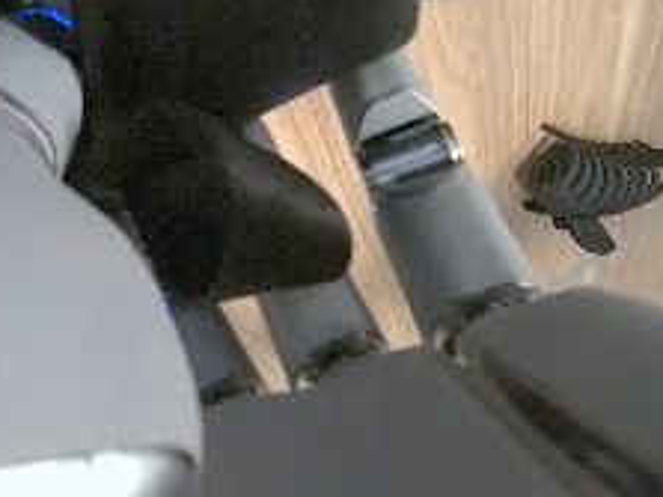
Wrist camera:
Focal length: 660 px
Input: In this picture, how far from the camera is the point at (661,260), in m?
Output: 0.672 metres.
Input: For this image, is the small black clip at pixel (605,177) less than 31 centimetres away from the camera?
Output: No.
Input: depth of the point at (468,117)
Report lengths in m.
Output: 0.363 metres.
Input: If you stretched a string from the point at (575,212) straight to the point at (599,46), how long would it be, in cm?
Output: 9.3 centimetres.
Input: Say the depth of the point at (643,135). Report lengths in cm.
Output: 48.1 centimetres.
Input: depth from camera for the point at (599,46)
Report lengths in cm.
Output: 38.3 centimetres.
